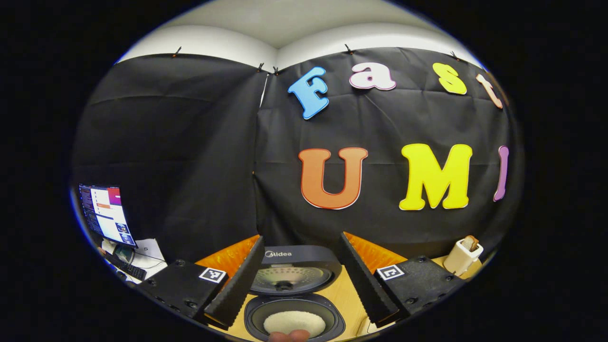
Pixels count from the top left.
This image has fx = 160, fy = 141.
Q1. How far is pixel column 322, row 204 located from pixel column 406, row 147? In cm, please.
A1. roughly 44 cm

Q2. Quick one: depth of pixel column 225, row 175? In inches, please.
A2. roughly 28 in

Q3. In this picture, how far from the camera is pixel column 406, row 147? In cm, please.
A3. roughly 47 cm

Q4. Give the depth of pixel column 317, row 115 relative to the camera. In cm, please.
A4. roughly 70 cm

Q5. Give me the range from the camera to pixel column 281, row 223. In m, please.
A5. roughly 0.75 m

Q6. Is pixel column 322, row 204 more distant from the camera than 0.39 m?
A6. yes

